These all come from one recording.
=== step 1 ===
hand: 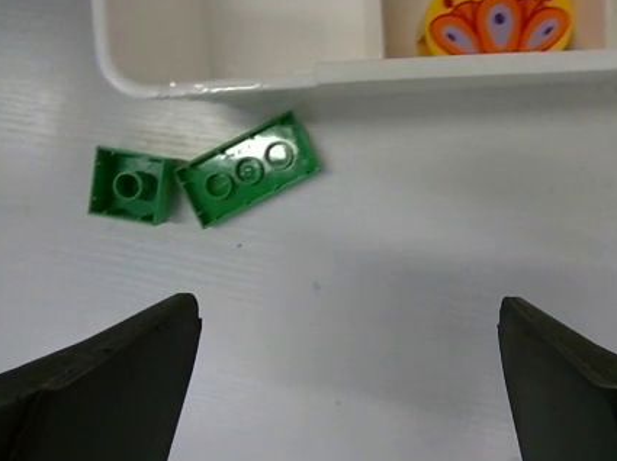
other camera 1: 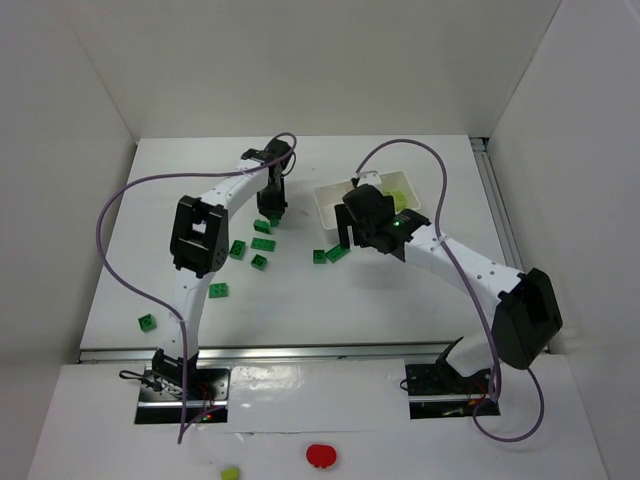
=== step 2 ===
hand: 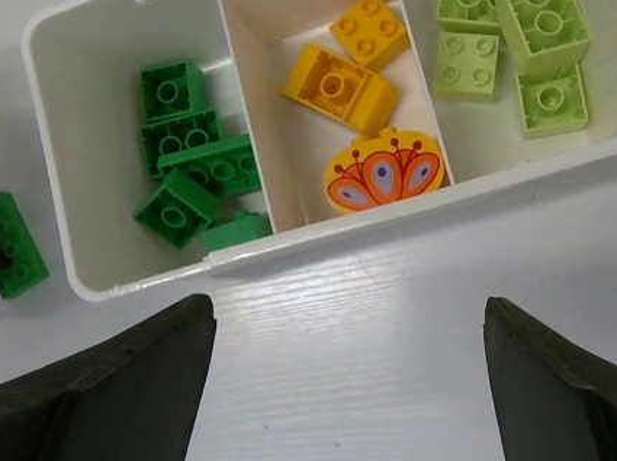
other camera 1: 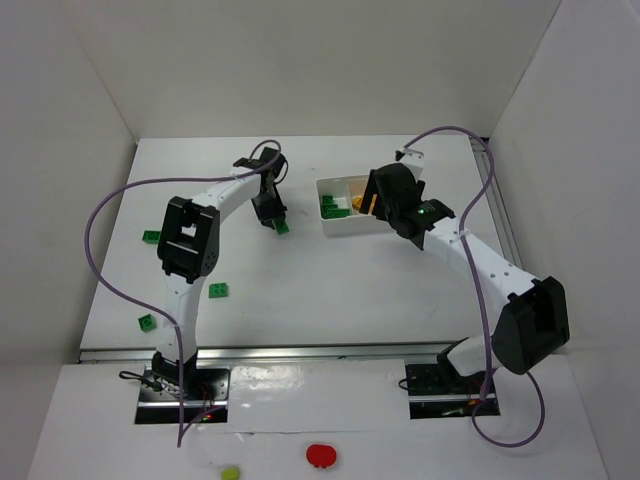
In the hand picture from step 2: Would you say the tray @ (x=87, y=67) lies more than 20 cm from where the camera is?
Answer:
yes
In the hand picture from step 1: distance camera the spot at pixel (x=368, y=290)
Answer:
About 28.6 cm from the camera.
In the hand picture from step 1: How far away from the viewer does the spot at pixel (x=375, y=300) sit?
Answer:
The camera is 28.6 cm from the spot at pixel (x=375, y=300).
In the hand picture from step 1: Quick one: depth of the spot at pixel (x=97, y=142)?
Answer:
Roughly 28.8 cm.
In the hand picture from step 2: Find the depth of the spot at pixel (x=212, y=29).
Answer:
Maybe 32.3 cm.
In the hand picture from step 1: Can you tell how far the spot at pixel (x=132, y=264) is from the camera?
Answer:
Estimated at 29.3 cm.
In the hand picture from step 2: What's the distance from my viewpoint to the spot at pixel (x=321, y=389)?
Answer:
I'd say 32.9 cm.
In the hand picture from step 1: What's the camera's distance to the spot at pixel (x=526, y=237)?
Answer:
Maybe 27.7 cm.
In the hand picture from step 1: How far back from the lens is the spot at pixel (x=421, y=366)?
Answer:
Roughly 28.8 cm from the viewpoint.
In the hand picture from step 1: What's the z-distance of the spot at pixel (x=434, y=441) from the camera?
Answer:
29.2 cm or so.
